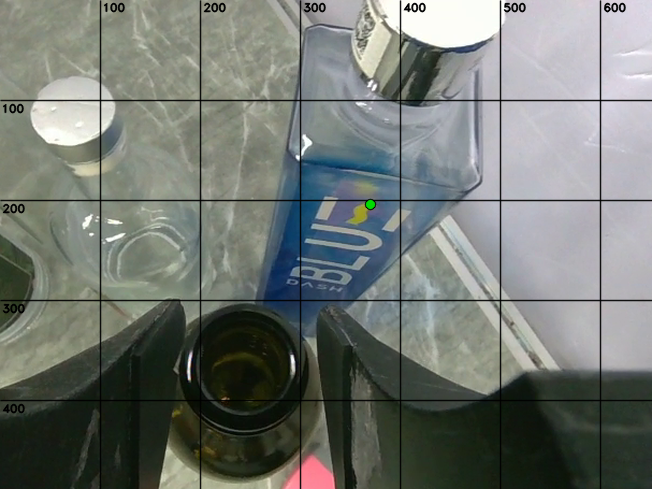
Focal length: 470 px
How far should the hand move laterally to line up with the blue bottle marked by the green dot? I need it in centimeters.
right by 3.9 cm
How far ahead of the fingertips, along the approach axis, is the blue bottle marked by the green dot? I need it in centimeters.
approx. 3.1 cm
